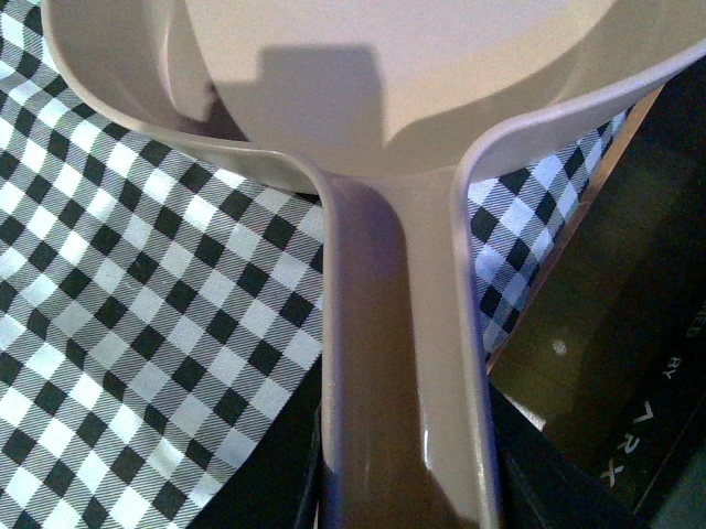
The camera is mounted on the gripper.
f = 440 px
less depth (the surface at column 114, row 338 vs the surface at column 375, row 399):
the surface at column 375, row 399
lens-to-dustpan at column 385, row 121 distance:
16.7 cm
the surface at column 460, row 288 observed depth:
8.2 cm
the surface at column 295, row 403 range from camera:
8.1 cm
